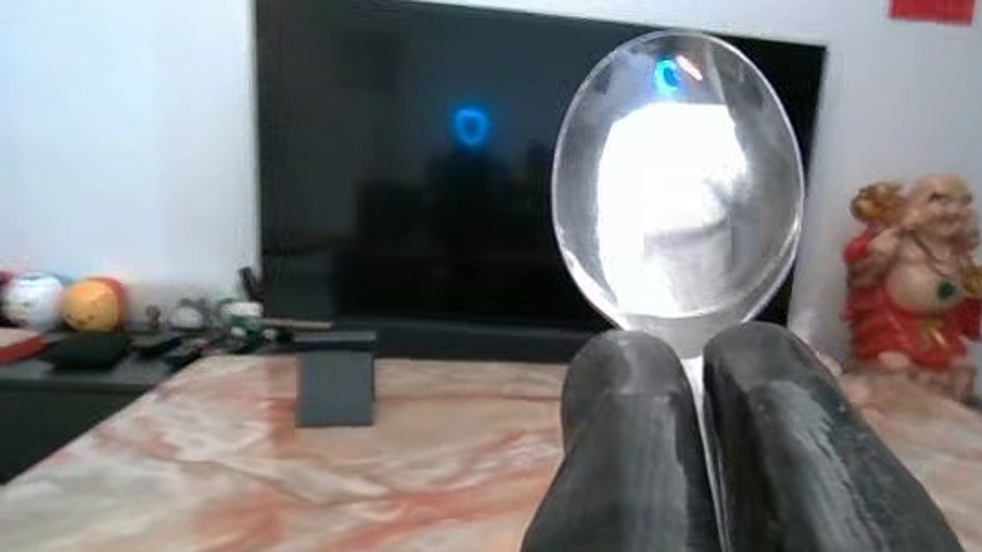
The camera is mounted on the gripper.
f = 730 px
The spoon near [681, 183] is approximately 5cm in width.
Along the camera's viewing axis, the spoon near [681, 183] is 12cm out.
